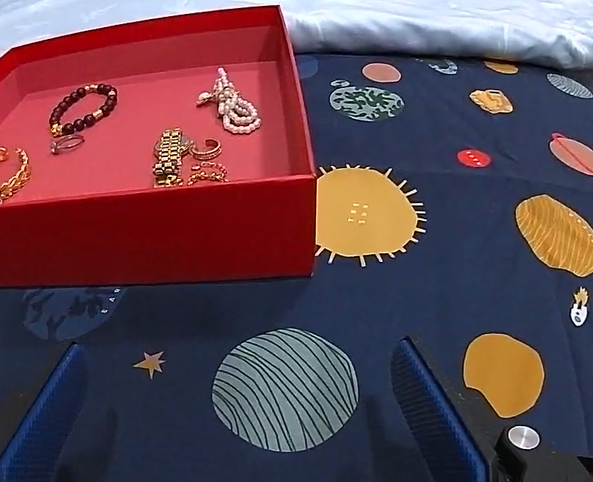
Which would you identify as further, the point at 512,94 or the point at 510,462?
the point at 512,94

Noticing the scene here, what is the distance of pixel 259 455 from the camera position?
0.134 metres

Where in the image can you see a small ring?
[66, 144]

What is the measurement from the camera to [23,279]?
0.177 metres

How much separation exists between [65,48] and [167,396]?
31.7cm

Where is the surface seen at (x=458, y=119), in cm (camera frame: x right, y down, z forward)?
(11.0, -7.9, 28.4)

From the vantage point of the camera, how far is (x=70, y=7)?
43.6 centimetres

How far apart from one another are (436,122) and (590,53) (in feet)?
0.779

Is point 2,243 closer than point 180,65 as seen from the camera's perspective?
Yes

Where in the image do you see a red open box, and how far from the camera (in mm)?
(89, 240), 162 mm

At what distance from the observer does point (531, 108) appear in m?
0.303

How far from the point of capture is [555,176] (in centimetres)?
23.9

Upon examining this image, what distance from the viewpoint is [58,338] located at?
0.533 feet

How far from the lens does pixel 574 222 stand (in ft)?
0.688

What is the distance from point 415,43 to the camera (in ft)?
1.150

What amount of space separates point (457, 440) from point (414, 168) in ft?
0.606

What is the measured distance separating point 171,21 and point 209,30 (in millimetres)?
31

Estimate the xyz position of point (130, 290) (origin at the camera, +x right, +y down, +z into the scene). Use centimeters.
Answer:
(-6.9, 2.1, 18.1)

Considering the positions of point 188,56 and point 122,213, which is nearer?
point 122,213

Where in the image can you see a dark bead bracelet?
(83,105)

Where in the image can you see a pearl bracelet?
[232, 100]
